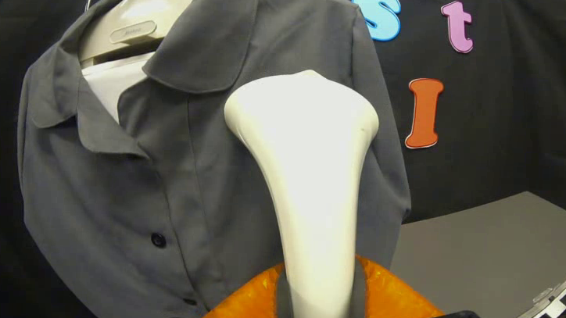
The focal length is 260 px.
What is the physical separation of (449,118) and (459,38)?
17.96 inches

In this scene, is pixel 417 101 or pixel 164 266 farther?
pixel 417 101

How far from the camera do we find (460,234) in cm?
38.4

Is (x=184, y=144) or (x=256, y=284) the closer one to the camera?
(x=256, y=284)

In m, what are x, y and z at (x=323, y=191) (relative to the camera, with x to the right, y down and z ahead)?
(0.019, 0.018, 0.120)

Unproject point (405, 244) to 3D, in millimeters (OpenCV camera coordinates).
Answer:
(212, 176, 394)

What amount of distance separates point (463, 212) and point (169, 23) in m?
0.640

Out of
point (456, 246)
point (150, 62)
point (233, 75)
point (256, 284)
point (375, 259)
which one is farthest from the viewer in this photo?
point (456, 246)

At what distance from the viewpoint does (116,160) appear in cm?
20.2

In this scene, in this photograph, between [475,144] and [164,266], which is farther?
[475,144]

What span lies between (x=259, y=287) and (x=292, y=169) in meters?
0.068

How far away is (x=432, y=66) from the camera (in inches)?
34.89

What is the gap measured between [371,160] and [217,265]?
189 mm

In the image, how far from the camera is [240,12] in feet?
0.603

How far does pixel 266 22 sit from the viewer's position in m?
0.200

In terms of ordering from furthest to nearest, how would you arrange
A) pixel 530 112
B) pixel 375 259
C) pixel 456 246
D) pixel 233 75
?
pixel 530 112, pixel 456 246, pixel 375 259, pixel 233 75

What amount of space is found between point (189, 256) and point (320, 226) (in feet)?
0.561

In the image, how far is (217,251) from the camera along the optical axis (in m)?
0.225

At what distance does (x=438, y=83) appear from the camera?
0.909m

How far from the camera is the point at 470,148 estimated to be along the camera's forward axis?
101.3 centimetres

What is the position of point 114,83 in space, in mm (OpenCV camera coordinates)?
(-159, -77, 191)

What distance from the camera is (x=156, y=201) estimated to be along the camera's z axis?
21.4 cm

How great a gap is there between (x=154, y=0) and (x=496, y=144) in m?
1.517
